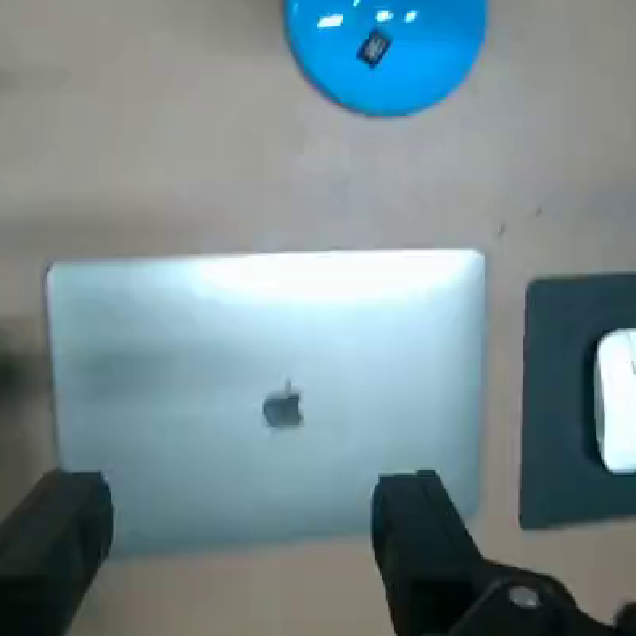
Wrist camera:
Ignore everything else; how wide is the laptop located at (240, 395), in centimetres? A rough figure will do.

Roughly 21cm.

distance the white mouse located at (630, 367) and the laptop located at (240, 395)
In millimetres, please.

My estimate is 293mm.

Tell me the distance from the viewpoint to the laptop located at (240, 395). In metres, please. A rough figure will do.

The laptop located at (240, 395) sits about 0.44m away.

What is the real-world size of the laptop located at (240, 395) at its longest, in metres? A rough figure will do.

close to 0.31m

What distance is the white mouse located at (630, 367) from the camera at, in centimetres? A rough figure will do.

That's 47cm.

